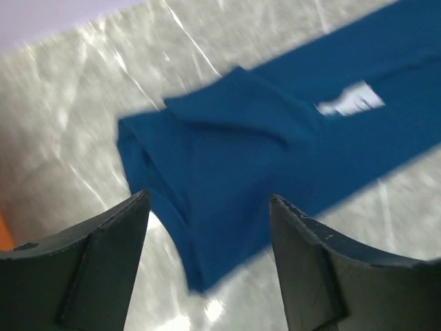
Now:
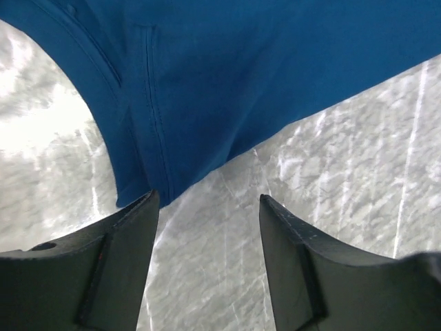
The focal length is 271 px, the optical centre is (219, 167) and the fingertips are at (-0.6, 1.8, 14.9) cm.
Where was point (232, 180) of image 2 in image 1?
[257, 277]
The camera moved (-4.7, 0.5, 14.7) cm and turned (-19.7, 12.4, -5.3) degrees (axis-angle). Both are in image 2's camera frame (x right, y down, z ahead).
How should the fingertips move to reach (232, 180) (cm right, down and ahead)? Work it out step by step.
In image 1: (257, 277)
Lens distortion: small
Corrected for the turn = (257, 277) rotated by (19.7, -12.4, 5.3) degrees = (192, 178)
Shift in x = 192 - 232 = -40 px
Pixels from centre = 192 - 219 = -27 px
Depth = (focal length · move right - pixels from centre · move ahead) / shift = (271 · (-4.7) - (-27) · 14.7) / (-40) = (-1273.7 - (-396.9)) / (-40) = -876.8 / (-40) = 21.9 cm
Right of the camera = (x - centre x) · depth / focal length = (232 - 219) · 21.9 / 271 = 1.1 cm
Down from the camera = (y - centre y) · depth / focal length = (180 - 167) · 21.9 / 271 = 1.1 cm
From the fingertips = (right, down, depth) - fingertips = (1.1, 1.1, 21.9) - (-0.6, 1.8, 14.9) = (1.7, -0.7, 7.0) cm
Would closing now pinch that exact spot? no
